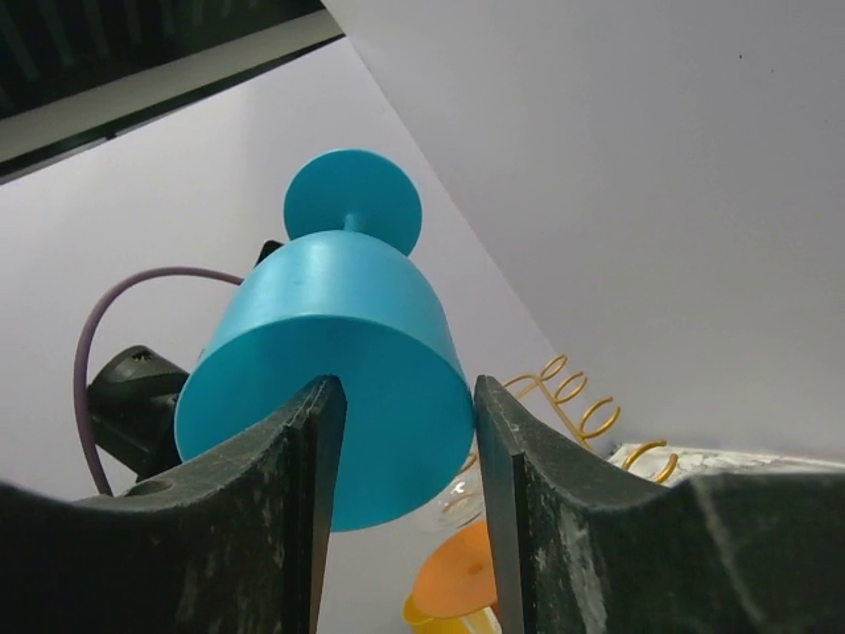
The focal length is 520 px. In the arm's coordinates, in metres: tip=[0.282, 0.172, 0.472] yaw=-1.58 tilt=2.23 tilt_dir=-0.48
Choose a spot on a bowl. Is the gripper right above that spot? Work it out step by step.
Bowl: at (330, 370)
Going straight down, the gripper lands at: (406, 388)
Gap right in the picture: about -0.012 m
Gap up in the picture: about -0.014 m, ignoring height (the point only appears above the landing spot because of the viewpoint)
Picture right, in the arm's axes = (cos(yaw), sin(yaw)) = (cos(-1.58), sin(-1.58)) = (-0.009, -1.000)
Picture up, in the arm's axes = (-sin(yaw), cos(yaw)) = (1.000, -0.009)
Move = gap right * picture right + gap up * picture up = -0.012 * (-0.009, -1.000) + (-0.014) * (1.000, -0.009) = (-0.014, 0.012) m
Goal = tip + move = (0.282, 0.172) + (-0.014, 0.012) = (0.268, 0.184) m
Distance to move = sqrt((-0.014)^2 + 0.012^2) = 0.018 m
Lined up (within 0.02 m)? 0.018 < 0.02, so yes
